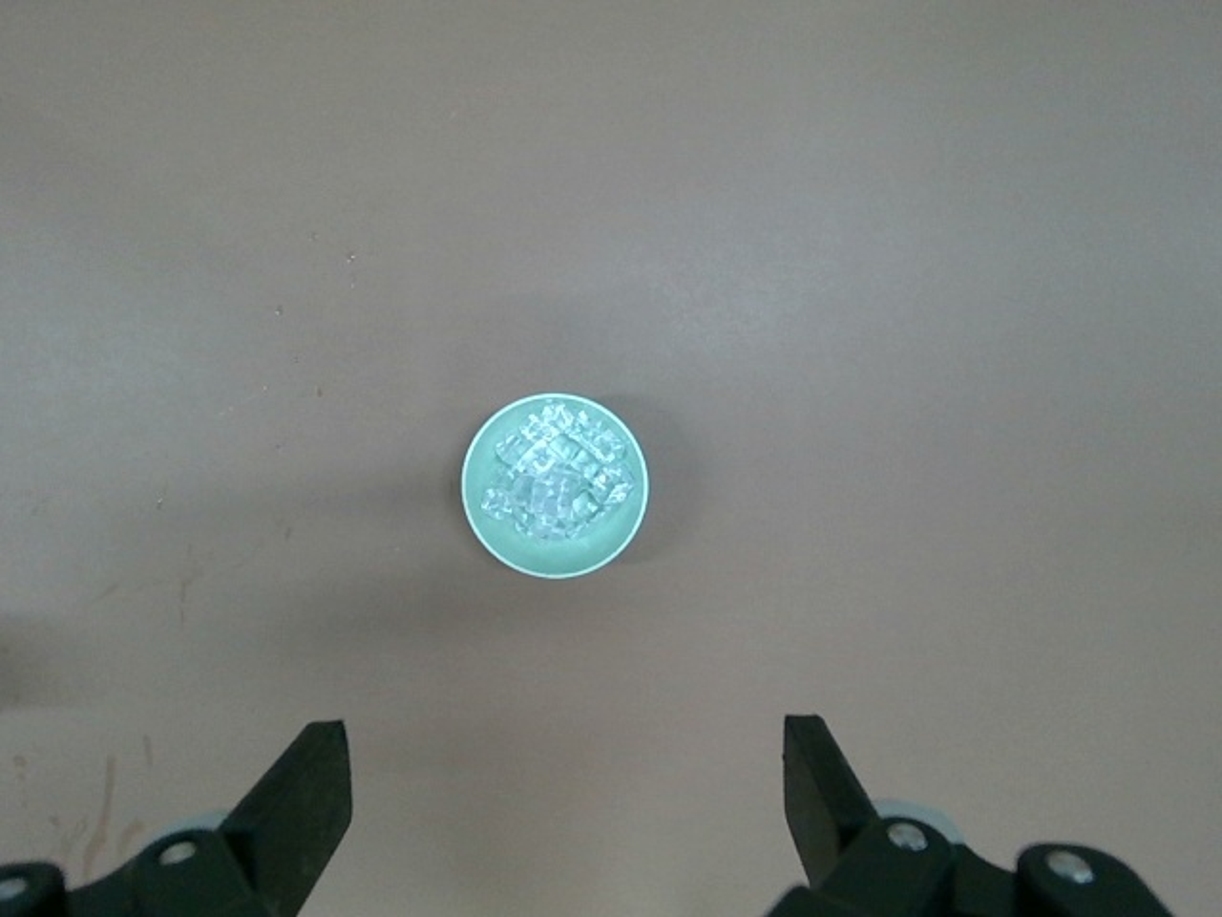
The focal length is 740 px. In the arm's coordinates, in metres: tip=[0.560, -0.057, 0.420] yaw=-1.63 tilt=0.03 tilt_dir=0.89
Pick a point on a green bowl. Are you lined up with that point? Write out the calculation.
Green bowl: at (541, 558)
Spot straight below the gripper: (608, 490)
Gap right in the picture ≈ -0.051 m
Gap up in the picture ≈ -0.051 m
Picture right, in the arm's axes = (cos(yaw), sin(yaw)) = (cos(-1.63), sin(-1.63)) = (-0.059, -0.998)
Picture up, in the arm's axes = (-sin(yaw), cos(yaw)) = (0.998, -0.059)
Move = gap right × picture right + gap up × picture up = -0.051 × (-0.059, -0.998) + (-0.051) × (0.998, -0.059) = (-0.048, 0.054) m
New position = tip + move = (0.560, -0.057) + (-0.048, 0.054) = (0.512, -0.003) m
Distance to move = √((-0.048)² + 0.054²) = 0.072 m
Lined up (within 0.02 m)? 0.072 ≥ 0.02, so no
